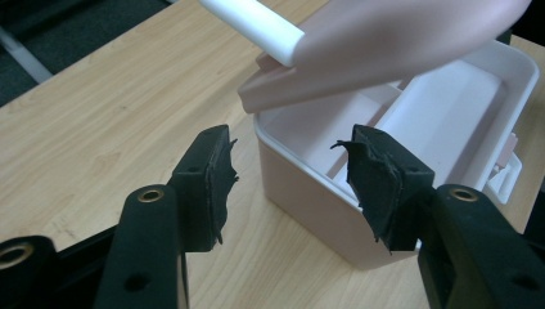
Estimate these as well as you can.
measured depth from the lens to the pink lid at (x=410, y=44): 0.10 m
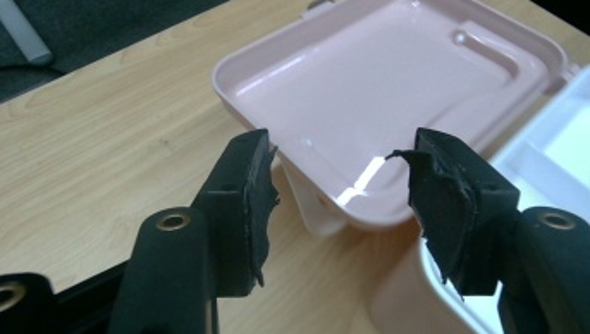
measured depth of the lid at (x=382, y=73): 0.28 m
